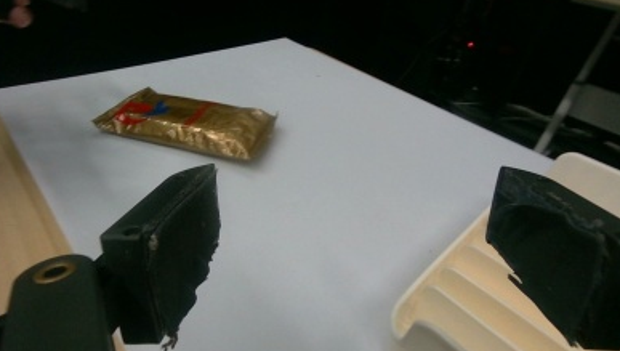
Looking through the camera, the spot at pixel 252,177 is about 36.8 centimetres away.
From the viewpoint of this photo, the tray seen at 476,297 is 21.7 centimetres away.
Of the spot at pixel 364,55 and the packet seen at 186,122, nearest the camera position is the packet seen at 186,122.
